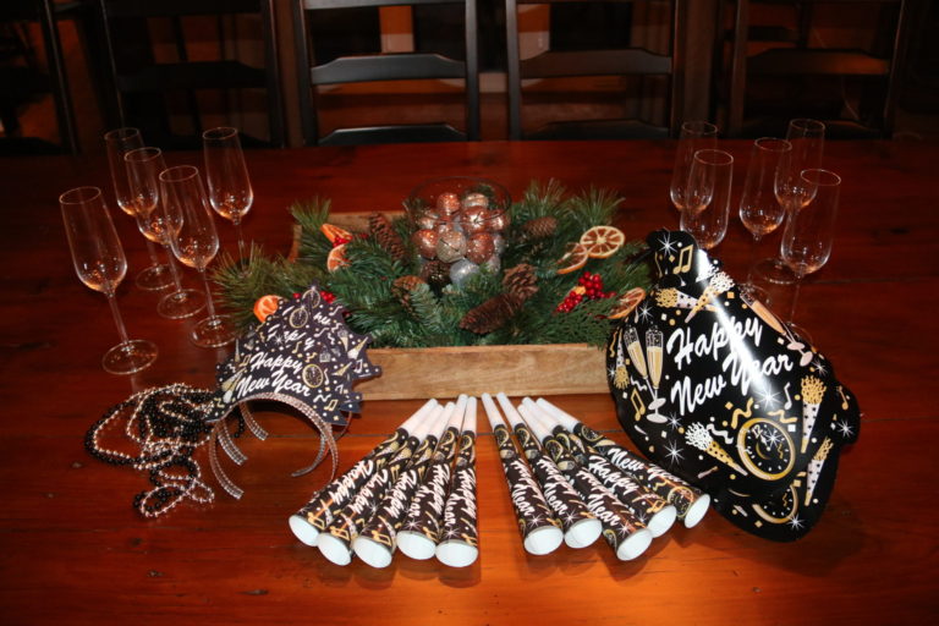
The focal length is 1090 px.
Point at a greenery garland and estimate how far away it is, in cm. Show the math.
Location: (449, 302)
Edge pixels: (221, 287), (647, 273)
Apparent size = sqrt((647 - 221)**2 + (287 - 273)**2) = 426 px
Actual size ~ 51.5 cm
Distance from the camera = focal length * actual size / apparent size = 1090 * 51.5 / 426 = 131.8 cm
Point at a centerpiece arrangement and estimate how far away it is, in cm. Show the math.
Location: (457, 270)
Edge pixels: (215, 274), (644, 270)
Apparent size = sqrt((644 - 215)**2 + (274 - 270)**2) = 429 px
Actual size ~ 51.8 cm
Distance from the camera = focal length * actual size / apparent size = 1090 * 51.8 / 429 = 131.6 cm
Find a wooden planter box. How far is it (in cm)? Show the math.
Location: (478, 363)
Edge pixels: (295, 243), (608, 390)
Apparent size = sqrt((608 - 295)**2 + (390 - 243)**2) = 346 px
Actual size ~ 38.8 cm
Distance from the camera = focal length * actual size / apparent size = 1090 * 38.8 / 346 = 122.2 cm
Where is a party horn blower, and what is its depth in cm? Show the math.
Location: (638, 468)
Edge pixels: (538, 400), (706, 512)
Apparent size = sqrt((706 - 538)**2 + (512 - 400)**2) = 202 px
Actual size ~ 20.0 cm
Distance from the camera = focal length * actual size / apparent size = 1090 * 20.0 / 202 = 107.9 cm
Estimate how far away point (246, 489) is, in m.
1.13
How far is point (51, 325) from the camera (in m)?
1.39
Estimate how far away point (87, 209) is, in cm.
122.4
